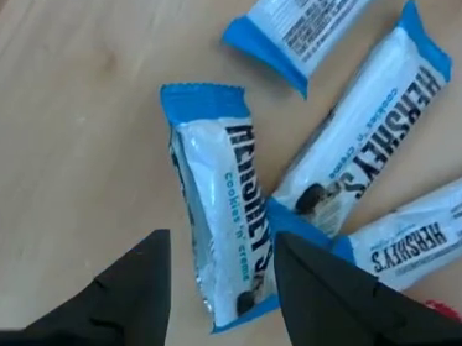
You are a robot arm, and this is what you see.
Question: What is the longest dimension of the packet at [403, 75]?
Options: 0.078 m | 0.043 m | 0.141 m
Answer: 0.078 m

